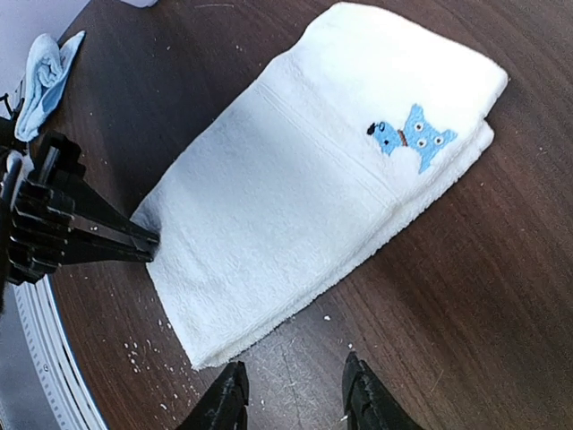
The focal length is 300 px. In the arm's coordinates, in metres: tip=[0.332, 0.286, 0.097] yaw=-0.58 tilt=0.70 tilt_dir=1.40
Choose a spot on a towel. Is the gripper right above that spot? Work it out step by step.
Towel: at (361, 123)
Where the gripper would land: (339, 334)
Gap right in the image ≈ 0.021 m
Gap up in the image ≈ 0.119 m
Image right, in the arm's axes = (cos(yaw), sin(yaw)) = (cos(-0.58), sin(-0.58)) = (0.836, -0.548)
Image up, in the arm's axes = (-sin(yaw), cos(yaw)) = (0.548, 0.836)
Move = gap right × image right + gap up × image up = 0.021 × (0.836, -0.548) + 0.119 × (0.548, 0.836) = (0.083, 0.088) m
Target = tip + move = (0.332, 0.286) + (0.083, 0.088) = (0.415, 0.374) m
Distance to move = √(0.083² + 0.088²) = 0.121 m
Lined up (within 0.02 m)? 0.121 ≥ 0.02, so no
